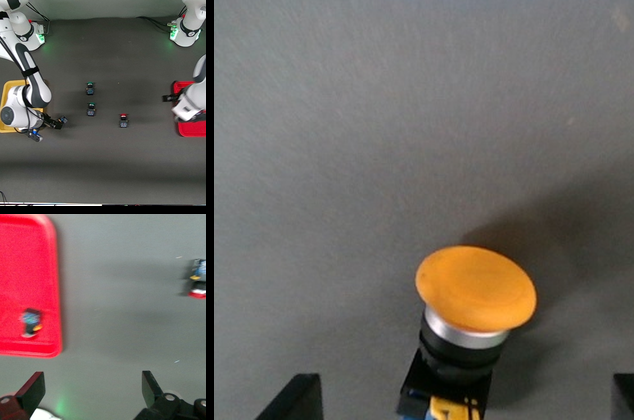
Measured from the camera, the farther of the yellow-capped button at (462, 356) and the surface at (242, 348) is the surface at (242, 348).
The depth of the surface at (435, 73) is 16 centimeters.
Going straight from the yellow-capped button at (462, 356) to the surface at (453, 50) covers 10 centimeters.
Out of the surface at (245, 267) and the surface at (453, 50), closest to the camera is the surface at (453, 50).
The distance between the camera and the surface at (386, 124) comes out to 17 centimeters.
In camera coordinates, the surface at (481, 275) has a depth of 16 centimeters.
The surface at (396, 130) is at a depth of 17 centimeters.
